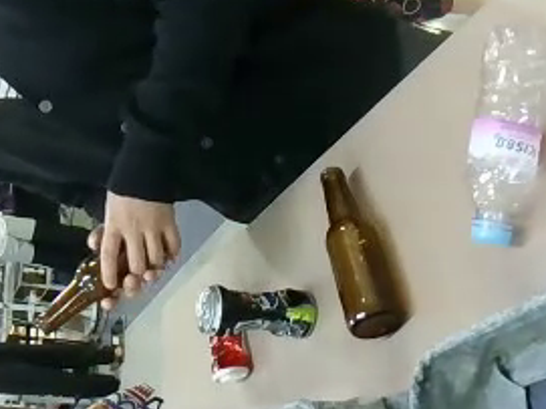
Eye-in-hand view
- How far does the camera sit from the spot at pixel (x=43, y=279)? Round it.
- 482 centimeters.
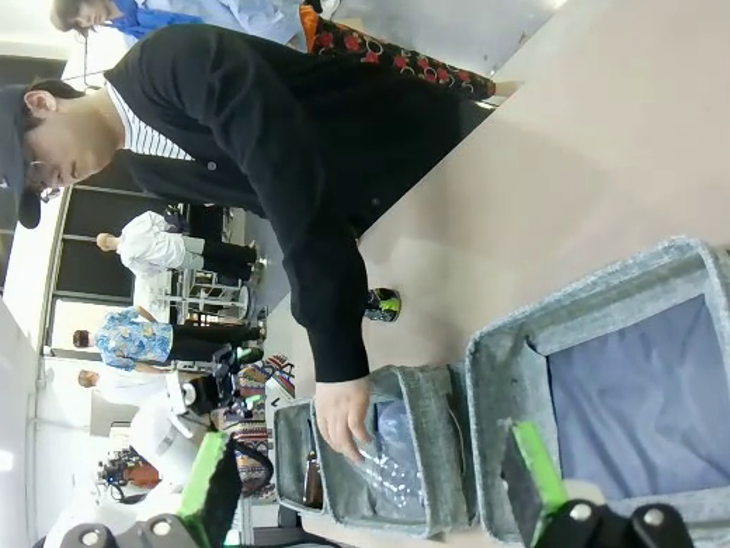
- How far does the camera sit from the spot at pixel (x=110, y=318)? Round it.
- 390 centimeters.
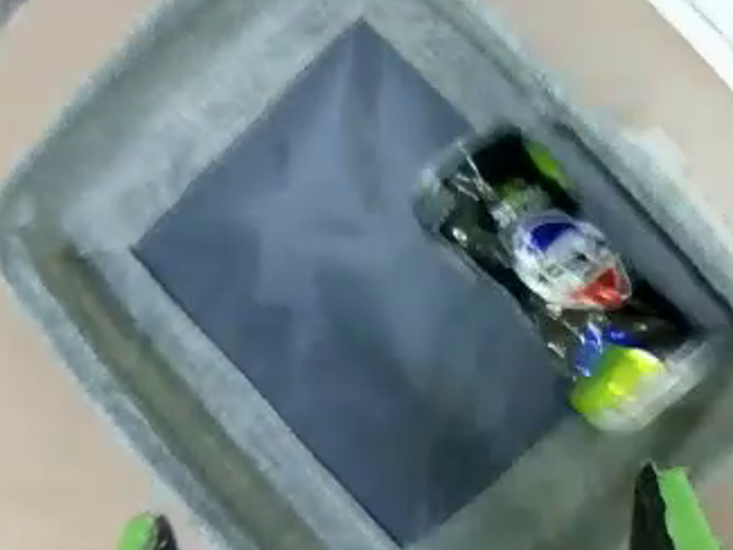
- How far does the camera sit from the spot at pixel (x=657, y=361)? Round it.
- 31 centimeters.
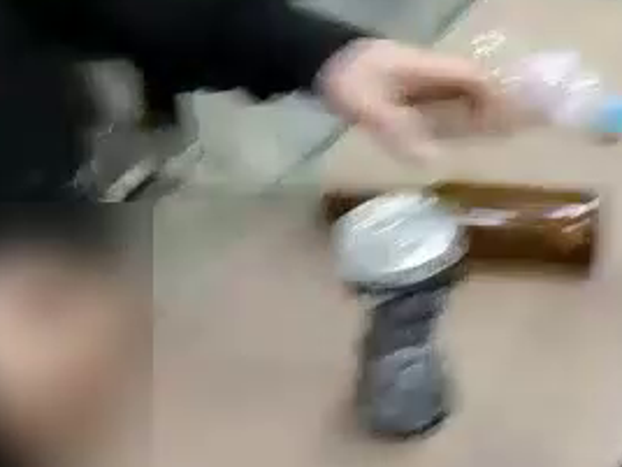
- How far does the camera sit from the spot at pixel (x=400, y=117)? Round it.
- 52 centimeters.
